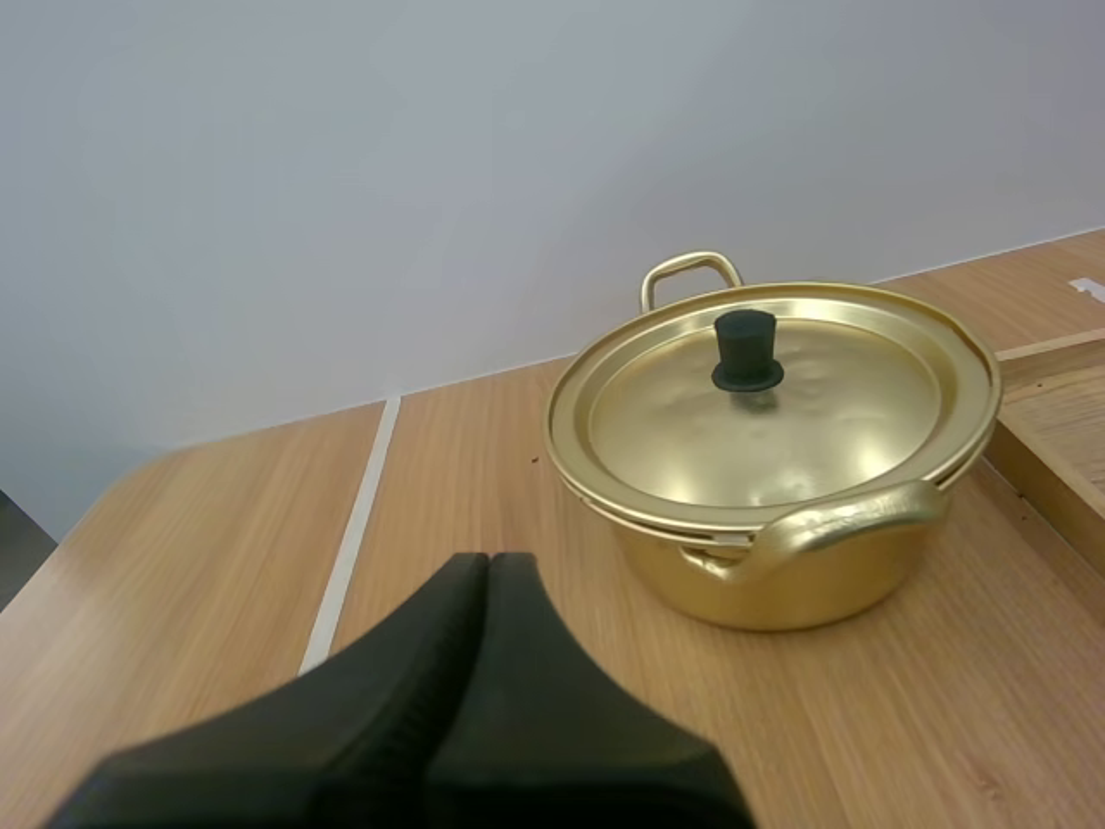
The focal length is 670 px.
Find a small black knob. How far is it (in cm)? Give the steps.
Pixel: (745, 351)
Edges: (748, 310), (748, 391)
Apparent size = 391 − 310 = 81 px
Real size ≈ 3.1 cm
Distance = focal length × real size / apparent size = 670 × 3.1 / 81 = 25.6 cm
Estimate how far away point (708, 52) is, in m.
0.38
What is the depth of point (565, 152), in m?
0.40
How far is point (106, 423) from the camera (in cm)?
49.1
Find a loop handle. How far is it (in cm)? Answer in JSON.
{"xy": [845, 520], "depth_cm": 17.2}
